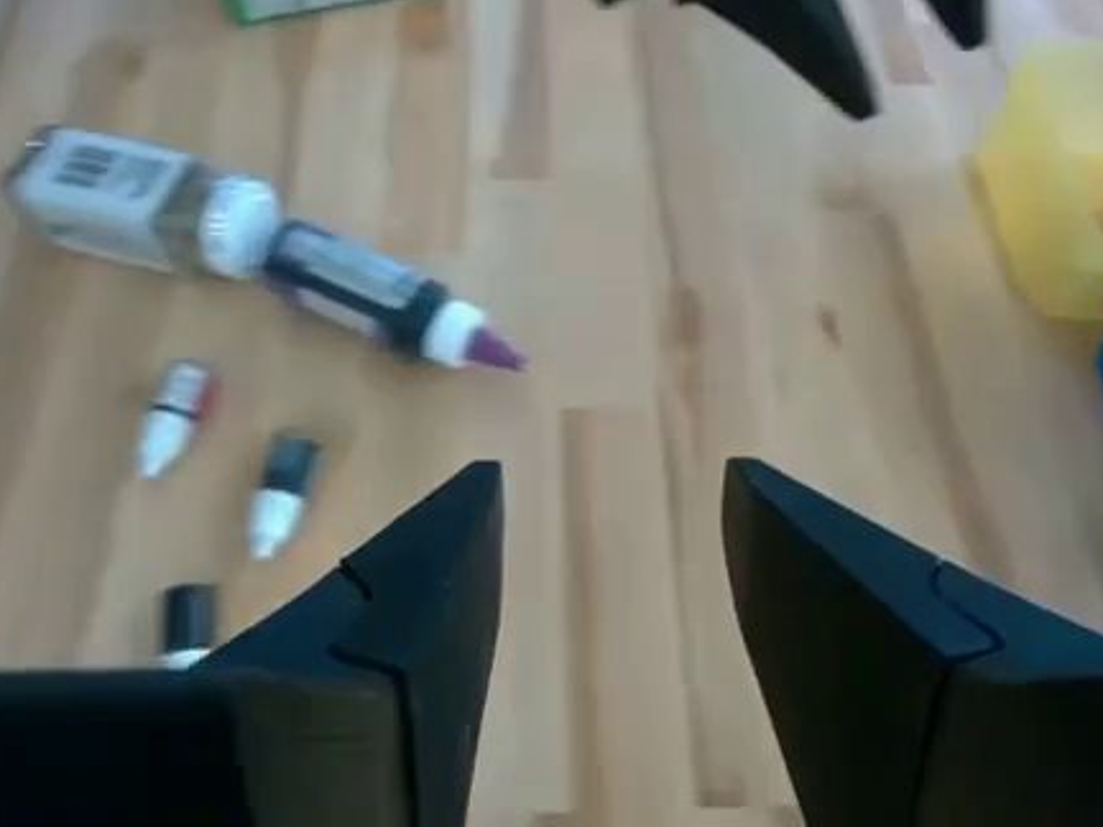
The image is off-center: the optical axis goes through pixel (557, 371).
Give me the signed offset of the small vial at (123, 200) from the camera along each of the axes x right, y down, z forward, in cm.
(-18.2, -6.9, 35.1)
